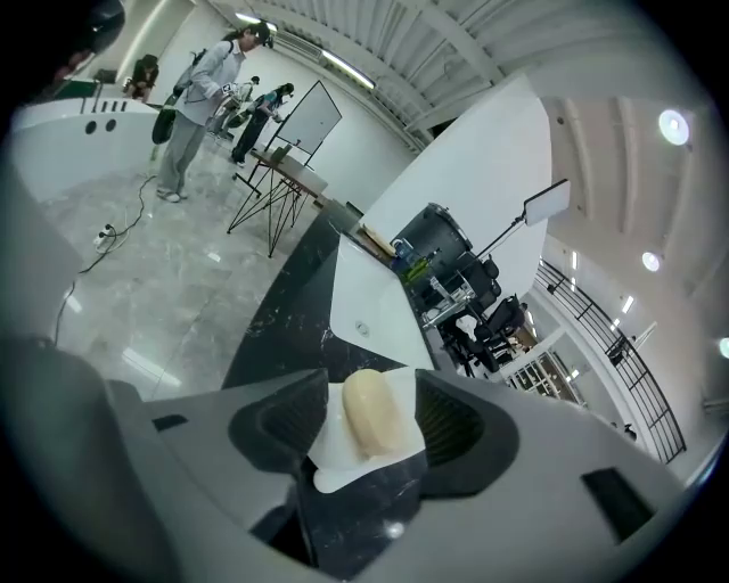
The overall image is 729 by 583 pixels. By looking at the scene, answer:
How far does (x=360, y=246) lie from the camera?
24.76 inches

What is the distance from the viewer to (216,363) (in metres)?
0.705

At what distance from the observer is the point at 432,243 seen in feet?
5.038

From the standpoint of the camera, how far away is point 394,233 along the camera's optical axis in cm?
131.0

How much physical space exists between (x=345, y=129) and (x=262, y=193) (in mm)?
2942

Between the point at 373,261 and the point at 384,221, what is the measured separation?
0.795 m

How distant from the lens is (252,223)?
64.44 inches

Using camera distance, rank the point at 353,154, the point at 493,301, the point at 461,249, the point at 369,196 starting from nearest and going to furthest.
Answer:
the point at 461,249
the point at 493,301
the point at 353,154
the point at 369,196

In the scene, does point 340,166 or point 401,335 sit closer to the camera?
point 401,335

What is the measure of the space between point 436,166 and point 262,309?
4.537 ft

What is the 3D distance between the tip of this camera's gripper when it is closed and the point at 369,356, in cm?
15.3

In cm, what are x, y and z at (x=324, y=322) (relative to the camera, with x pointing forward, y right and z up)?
(23.1, -5.8, -5.1)

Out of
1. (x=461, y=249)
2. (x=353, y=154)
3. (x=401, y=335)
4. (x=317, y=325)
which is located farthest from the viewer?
(x=353, y=154)

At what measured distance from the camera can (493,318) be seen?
1.767 meters

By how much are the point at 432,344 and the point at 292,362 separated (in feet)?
1.340

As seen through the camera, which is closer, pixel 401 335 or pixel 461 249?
pixel 401 335

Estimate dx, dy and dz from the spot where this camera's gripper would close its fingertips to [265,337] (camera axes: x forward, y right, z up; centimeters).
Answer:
(5.0, -9.4, 0.1)

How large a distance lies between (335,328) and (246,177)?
10.626 feet

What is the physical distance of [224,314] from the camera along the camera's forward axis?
2.972 ft

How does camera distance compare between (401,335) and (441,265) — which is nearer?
(401,335)

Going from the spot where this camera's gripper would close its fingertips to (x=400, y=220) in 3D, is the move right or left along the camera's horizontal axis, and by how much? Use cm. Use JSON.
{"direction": "right", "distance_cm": 27.4}

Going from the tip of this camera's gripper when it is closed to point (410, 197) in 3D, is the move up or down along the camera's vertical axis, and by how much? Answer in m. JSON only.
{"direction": "up", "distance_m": 0.710}

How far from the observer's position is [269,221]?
1402 mm

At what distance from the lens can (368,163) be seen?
391.3cm

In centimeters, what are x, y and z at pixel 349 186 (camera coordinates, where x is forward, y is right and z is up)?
(423.5, -44.5, 269.4)

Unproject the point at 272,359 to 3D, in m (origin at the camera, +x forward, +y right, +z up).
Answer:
(0.146, -0.089, -0.070)

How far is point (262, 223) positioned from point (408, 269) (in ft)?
6.068
